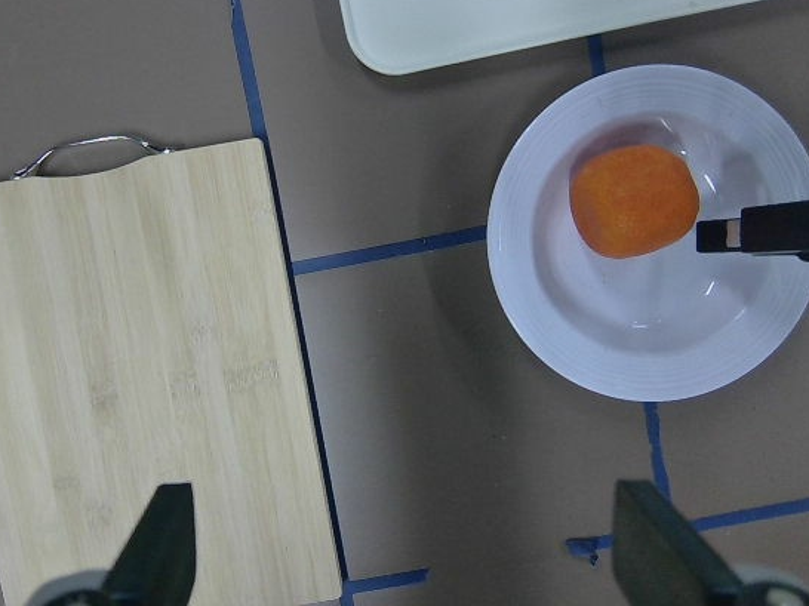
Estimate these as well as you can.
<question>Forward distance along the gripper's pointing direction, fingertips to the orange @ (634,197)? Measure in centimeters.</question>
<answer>26.5 cm</answer>
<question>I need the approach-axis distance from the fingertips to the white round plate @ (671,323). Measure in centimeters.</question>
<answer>31.8 cm</answer>
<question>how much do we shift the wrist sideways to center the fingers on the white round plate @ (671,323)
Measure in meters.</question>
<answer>0.213 m right</answer>
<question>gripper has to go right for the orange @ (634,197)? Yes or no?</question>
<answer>Yes</answer>
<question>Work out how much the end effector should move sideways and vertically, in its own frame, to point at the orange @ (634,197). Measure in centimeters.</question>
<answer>16.1 cm right; 6.2 cm up</answer>
